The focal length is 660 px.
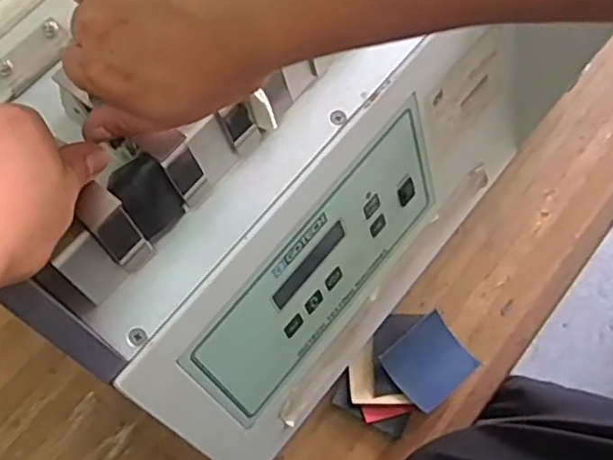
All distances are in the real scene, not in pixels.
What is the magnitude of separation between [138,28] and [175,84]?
2.7 cm

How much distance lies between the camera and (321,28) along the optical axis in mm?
241

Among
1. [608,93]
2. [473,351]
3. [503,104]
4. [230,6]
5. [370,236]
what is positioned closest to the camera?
[230,6]

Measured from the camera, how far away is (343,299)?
19.19 inches

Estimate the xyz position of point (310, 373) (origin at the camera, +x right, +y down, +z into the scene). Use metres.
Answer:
(0.003, 0.108, 0.501)

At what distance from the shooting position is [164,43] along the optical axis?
270mm

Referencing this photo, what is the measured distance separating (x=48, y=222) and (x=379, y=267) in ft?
0.990

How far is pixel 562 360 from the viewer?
140.4cm

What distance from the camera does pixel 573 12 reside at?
21.5 cm

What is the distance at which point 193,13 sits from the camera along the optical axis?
0.262 metres

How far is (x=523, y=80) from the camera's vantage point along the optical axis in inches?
22.14

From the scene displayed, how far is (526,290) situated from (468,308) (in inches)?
2.34

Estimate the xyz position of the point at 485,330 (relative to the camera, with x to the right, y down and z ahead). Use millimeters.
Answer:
(167, 94, 624)

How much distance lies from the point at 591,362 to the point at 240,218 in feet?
4.061

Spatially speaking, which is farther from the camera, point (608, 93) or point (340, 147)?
point (608, 93)

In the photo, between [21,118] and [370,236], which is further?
[370,236]

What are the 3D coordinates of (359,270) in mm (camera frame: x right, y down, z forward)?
(39, 30, 489)

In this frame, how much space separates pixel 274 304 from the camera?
422mm

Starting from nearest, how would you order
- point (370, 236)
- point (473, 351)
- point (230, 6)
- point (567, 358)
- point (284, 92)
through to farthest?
point (230, 6) → point (284, 92) → point (370, 236) → point (473, 351) → point (567, 358)

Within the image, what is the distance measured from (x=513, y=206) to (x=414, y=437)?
0.808 feet

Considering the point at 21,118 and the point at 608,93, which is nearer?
the point at 21,118

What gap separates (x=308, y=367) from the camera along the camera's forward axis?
1.627 ft

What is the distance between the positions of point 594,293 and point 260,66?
1.346 m
